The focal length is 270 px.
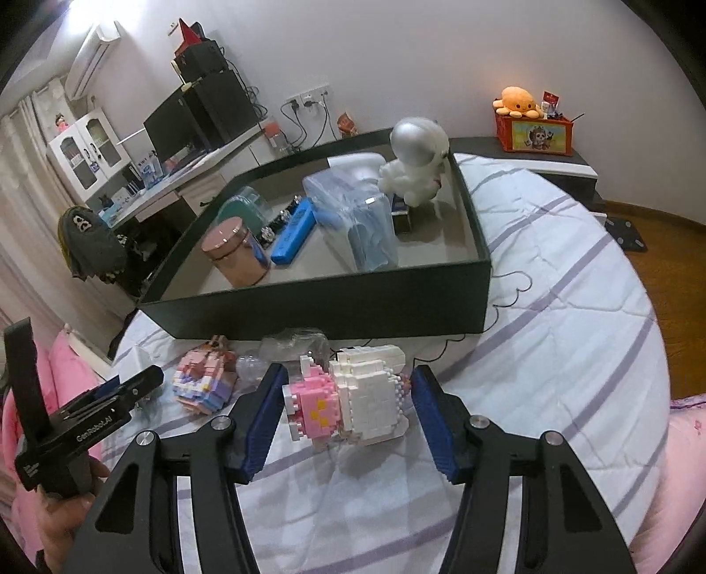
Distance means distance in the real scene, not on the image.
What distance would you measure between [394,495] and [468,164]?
1.020 feet

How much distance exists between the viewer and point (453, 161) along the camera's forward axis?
0.552 ft

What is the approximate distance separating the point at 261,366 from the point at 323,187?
12.8cm

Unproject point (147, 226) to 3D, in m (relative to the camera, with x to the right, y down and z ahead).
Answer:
(-1.381, -0.522, 1.445)

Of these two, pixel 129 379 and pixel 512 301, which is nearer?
pixel 512 301

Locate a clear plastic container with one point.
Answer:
[358,217]

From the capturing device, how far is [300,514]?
0.352 ft

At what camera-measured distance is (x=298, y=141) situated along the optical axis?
126.5 centimetres

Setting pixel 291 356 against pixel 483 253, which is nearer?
pixel 483 253

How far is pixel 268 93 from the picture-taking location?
1057 mm

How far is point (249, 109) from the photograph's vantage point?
1.05 meters

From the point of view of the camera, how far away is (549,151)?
75.0cm

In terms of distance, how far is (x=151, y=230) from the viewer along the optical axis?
1.48 meters

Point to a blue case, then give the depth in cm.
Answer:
(294,230), 24.8 cm

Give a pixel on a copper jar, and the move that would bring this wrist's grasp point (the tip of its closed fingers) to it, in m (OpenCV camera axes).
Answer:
(236, 256), offset (-0.095, -0.075, 0.085)

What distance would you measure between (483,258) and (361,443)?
9.6 cm

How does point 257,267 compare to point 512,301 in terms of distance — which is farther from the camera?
point 257,267

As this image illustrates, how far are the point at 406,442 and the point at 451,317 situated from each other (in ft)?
0.22

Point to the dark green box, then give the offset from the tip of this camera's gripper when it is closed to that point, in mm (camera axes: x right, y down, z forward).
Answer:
[331,305], offset (-10, -35, 13)

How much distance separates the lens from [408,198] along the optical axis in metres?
0.20

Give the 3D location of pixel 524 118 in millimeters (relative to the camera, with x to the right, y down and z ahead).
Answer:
(678, -704, 693)
